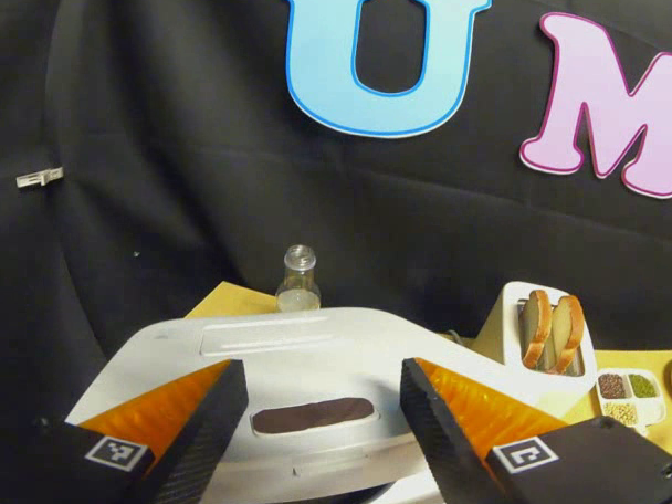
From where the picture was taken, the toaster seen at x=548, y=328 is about 32.6cm away.
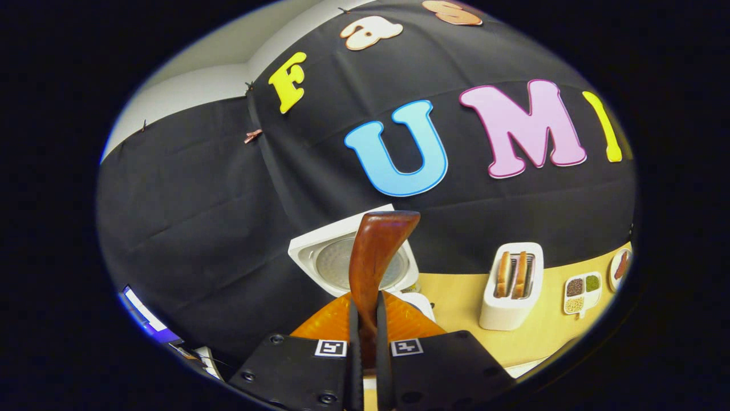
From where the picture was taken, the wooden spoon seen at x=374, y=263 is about 9.8cm away.
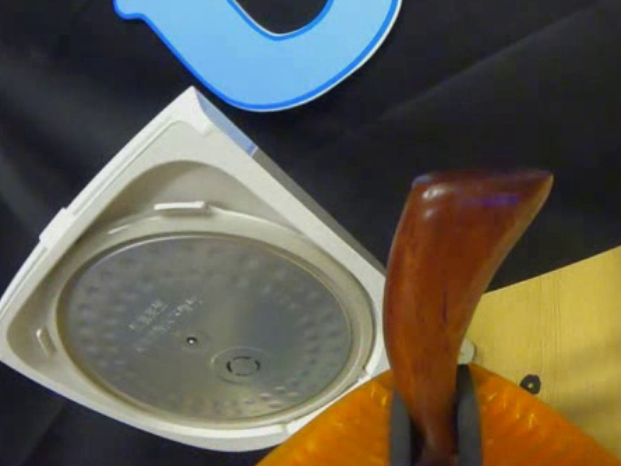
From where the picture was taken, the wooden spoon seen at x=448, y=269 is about 9.3cm away.
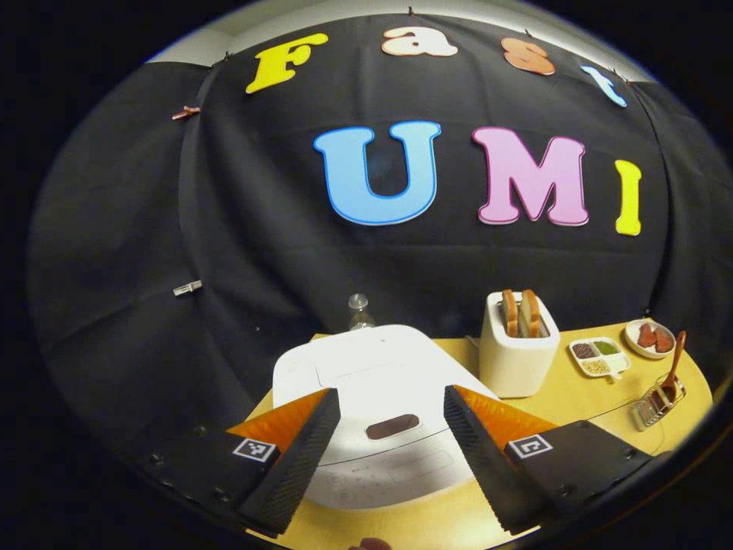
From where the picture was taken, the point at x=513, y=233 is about 53.5cm away.
